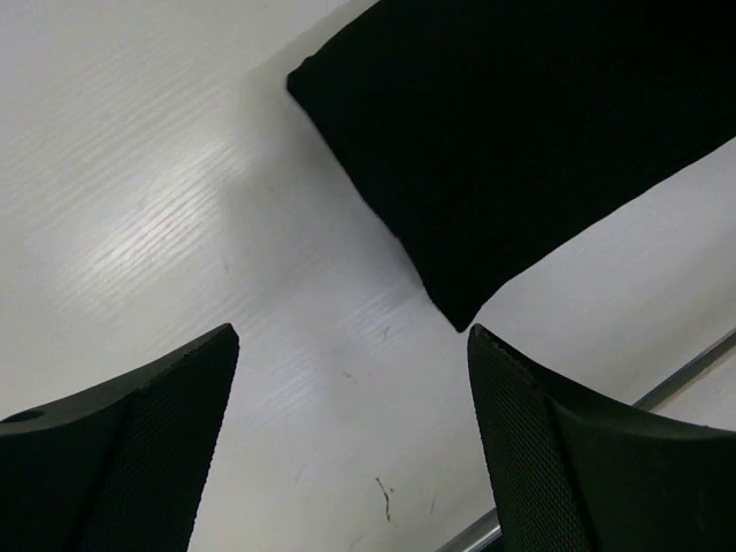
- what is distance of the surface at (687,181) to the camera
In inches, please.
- Approximately 12 in.
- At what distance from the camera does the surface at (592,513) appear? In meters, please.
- Roughly 0.07 m.
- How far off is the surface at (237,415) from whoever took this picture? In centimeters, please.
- Roughly 28 cm.
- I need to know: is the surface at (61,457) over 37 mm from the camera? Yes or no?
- yes
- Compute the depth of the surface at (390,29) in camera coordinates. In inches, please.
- The camera is 9 in from the surface at (390,29).
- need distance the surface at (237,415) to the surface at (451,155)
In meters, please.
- Roughly 0.20 m in a straight line.
